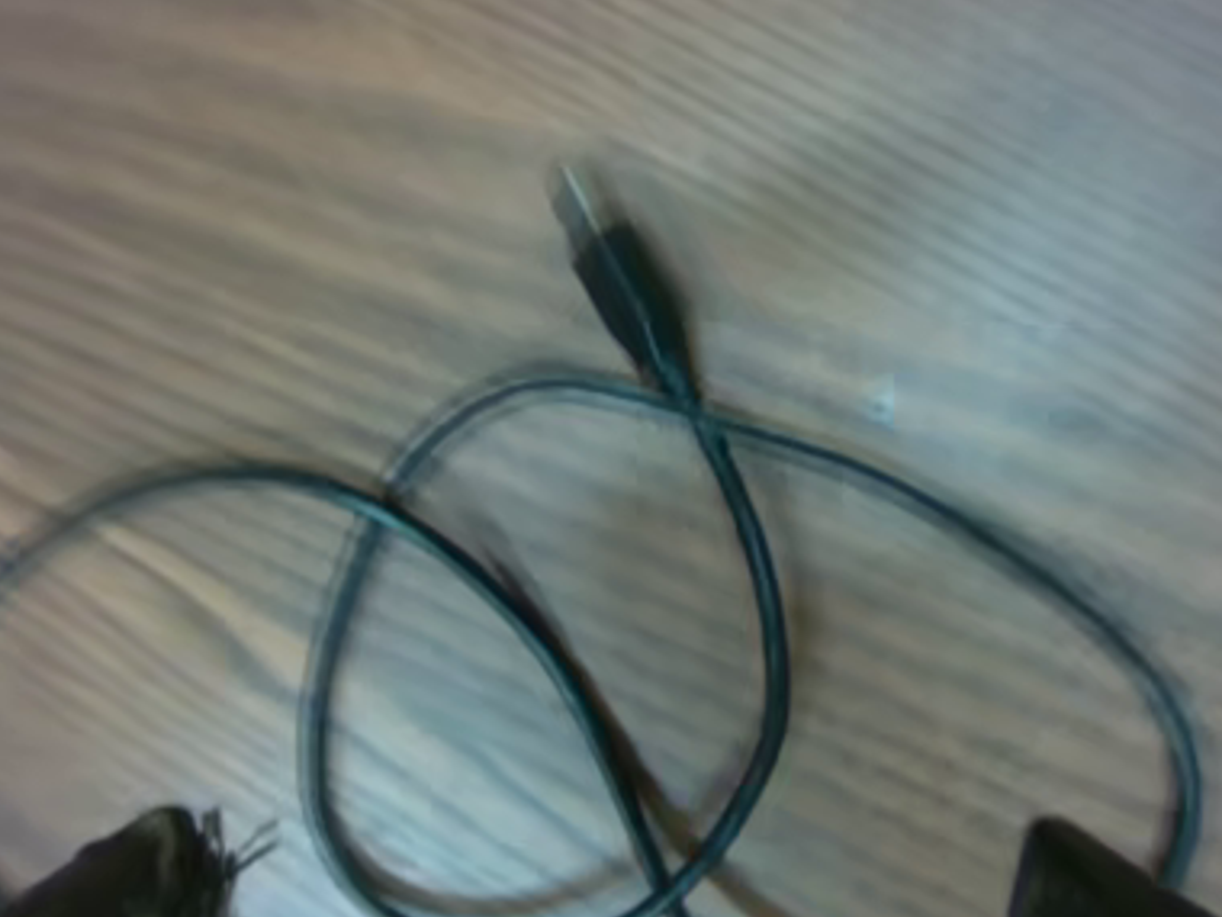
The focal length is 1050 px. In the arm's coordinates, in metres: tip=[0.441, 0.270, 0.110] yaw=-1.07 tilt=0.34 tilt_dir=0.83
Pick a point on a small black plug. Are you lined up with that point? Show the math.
Small black plug: pixel (619, 268)
Going straight down, the gripper lands at: (697, 596)
Error right in the image: about -0.016 m
Error up in the image: about 0.066 m
Image right, in the arm's axes = (cos(yaw), sin(yaw)) = (cos(-1.07), sin(-1.07)) = (0.480, -0.877)
Image up, in the arm's axes = (-sin(yaw), cos(yaw)) = (0.877, 0.480)
Move = error right * image right + error up * image up = -0.016 * (0.480, -0.877) + 0.066 * (0.877, 0.480) = (0.050, 0.046) m
Target = tip + move = (0.441, 0.270) + (0.050, 0.046) = (0.491, 0.316) m
Length of the move = sqrt(0.050^2 + 0.046^2) = 0.068 m
Lined up (within 0.02 m)? 0.068 >= 0.02, so no
